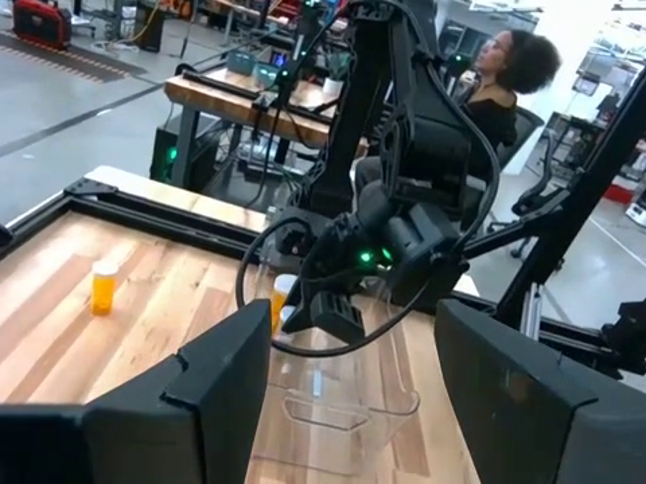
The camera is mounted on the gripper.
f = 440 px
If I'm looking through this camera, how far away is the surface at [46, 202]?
648 millimetres
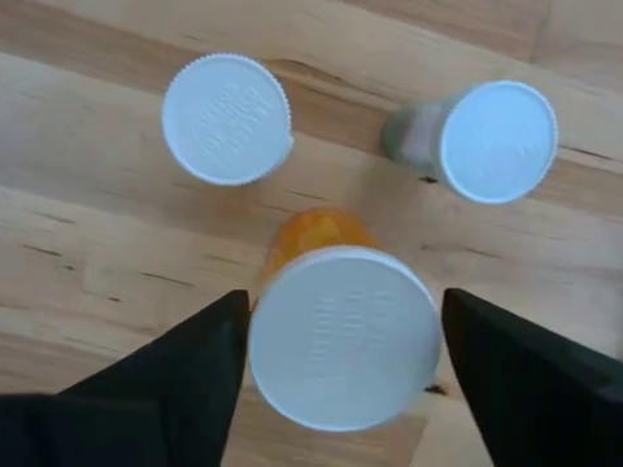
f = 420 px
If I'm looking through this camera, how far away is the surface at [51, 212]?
149 millimetres
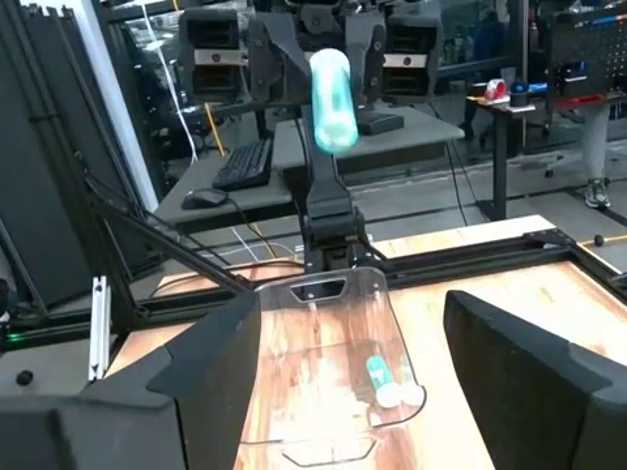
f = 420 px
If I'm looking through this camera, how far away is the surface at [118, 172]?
3180 millimetres
